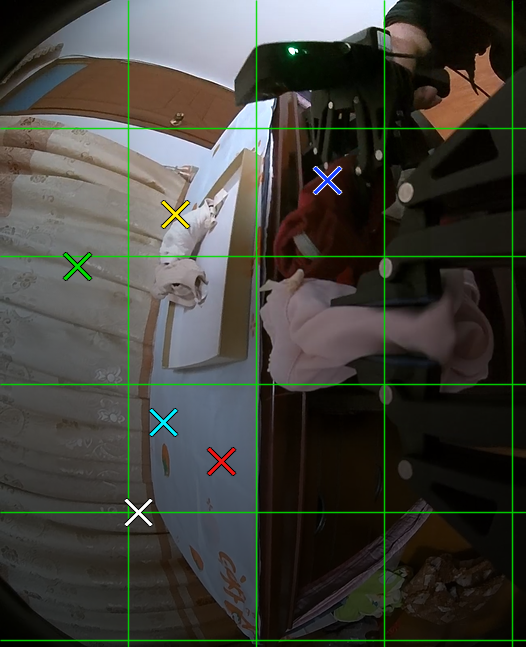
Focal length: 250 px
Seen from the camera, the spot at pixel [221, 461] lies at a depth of 9.6in.
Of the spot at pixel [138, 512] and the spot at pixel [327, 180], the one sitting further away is the spot at pixel [138, 512].
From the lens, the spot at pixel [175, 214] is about 30.6in away.
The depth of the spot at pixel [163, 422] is 19.0in.
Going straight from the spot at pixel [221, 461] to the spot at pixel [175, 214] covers 33.0in.
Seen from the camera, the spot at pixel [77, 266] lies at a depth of 21.3in.
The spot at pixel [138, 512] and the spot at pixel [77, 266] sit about 29.9in from each other.
